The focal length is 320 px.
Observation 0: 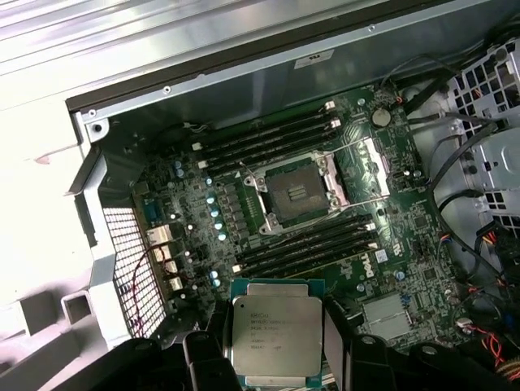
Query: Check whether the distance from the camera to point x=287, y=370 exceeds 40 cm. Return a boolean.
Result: false
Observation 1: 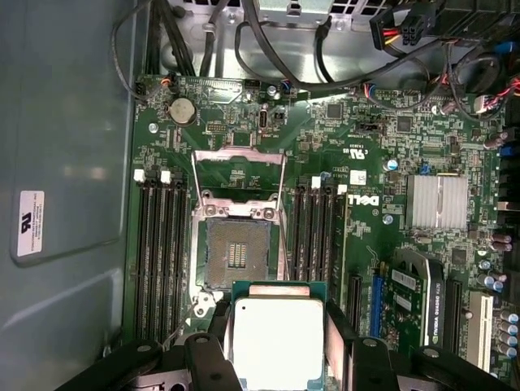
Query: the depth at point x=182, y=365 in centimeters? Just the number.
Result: 10.1
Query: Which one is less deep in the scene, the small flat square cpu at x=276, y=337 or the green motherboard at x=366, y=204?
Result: small flat square cpu
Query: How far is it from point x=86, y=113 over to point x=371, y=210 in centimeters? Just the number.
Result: 21.8
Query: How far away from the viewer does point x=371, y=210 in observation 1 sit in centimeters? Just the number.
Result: 26.4
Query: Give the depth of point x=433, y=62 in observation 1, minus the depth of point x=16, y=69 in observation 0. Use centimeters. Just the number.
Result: -10.9
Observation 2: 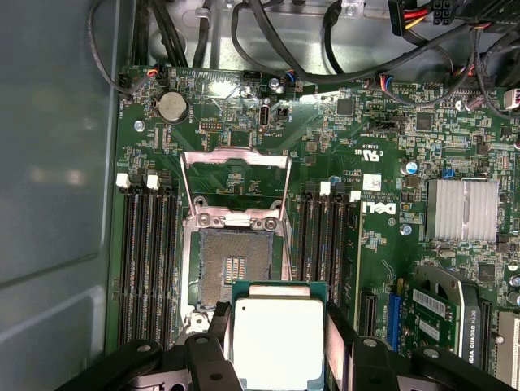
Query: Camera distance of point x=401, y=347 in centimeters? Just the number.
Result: 21.5
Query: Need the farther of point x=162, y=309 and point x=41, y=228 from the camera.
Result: point x=162, y=309
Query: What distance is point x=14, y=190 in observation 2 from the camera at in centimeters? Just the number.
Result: 13.8
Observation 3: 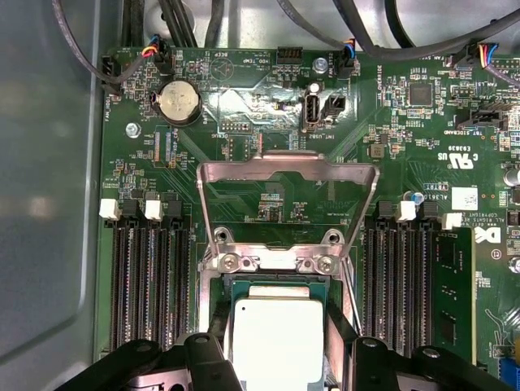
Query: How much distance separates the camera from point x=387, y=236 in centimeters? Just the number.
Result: 15.8
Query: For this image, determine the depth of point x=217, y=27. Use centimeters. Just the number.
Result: 18.3
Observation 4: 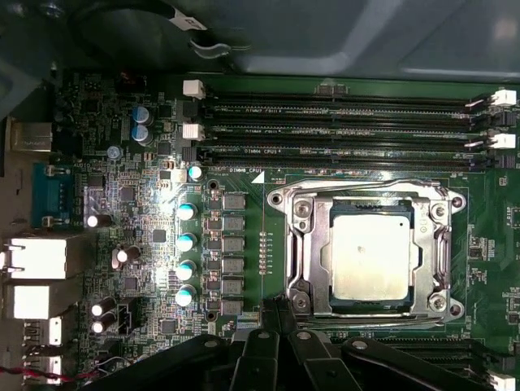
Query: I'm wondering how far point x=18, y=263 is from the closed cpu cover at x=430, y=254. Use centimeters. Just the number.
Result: 18.8
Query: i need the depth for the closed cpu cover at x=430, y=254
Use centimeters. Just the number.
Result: 16.0
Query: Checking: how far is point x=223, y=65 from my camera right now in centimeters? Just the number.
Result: 16.1
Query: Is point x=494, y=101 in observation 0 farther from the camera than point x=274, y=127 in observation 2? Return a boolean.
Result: true
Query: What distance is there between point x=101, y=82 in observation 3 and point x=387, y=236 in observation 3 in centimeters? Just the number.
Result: 15.9
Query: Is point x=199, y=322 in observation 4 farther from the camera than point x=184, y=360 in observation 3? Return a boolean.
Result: true
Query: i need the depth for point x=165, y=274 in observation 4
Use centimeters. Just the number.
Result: 16.3
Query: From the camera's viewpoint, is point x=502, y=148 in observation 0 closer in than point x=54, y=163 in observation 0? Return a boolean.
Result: false
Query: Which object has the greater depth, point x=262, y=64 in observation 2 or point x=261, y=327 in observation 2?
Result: point x=262, y=64 in observation 2
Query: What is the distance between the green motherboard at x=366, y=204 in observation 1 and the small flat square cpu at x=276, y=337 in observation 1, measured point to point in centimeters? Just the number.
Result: 15.6
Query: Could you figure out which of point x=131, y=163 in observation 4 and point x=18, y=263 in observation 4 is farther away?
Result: point x=131, y=163 in observation 4
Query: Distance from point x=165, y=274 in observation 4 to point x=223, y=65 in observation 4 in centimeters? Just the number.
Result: 11.0
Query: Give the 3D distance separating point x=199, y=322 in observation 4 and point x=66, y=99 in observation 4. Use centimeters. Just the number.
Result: 13.2
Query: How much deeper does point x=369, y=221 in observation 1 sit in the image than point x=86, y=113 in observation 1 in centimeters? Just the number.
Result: 7.1
